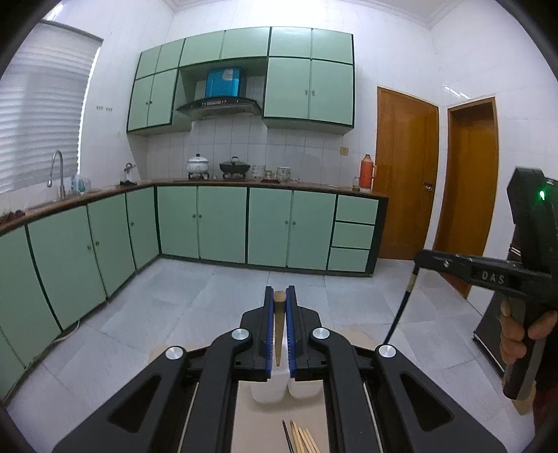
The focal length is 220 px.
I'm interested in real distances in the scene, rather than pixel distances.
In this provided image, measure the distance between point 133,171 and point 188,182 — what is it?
916 millimetres

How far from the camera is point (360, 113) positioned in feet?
6.115

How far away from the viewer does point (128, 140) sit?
1.734 m

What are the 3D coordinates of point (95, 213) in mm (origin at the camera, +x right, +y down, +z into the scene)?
(-1201, -152, 1015)

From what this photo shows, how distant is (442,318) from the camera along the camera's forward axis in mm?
1225

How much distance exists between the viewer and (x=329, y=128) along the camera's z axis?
1.722 metres

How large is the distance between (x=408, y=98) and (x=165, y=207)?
112.32 inches

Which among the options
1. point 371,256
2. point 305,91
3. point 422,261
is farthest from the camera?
point 371,256

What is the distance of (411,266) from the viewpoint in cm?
215.9

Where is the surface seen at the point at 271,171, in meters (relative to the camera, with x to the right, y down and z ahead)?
(-0.067, -0.575, 1.837)

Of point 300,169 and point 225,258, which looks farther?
point 300,169

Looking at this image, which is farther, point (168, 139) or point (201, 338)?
point (168, 139)

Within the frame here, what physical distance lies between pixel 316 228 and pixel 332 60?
153.4 cm

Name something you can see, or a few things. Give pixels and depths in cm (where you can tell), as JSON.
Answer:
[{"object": "white pot", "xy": [198, 164], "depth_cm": 185.4}, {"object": "range hood", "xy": [220, 105], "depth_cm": 155.8}, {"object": "faucet", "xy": [61, 189]}, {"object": "shuttered window", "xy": [38, 118]}, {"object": "wooden chopstick", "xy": [279, 328]}, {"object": "floor", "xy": [174, 314], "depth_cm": 121.5}]

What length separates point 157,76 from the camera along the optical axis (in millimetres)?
1453

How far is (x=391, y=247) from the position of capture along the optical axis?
2.302m

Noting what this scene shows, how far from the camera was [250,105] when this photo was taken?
1576 mm

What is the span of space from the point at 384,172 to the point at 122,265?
263.1 centimetres
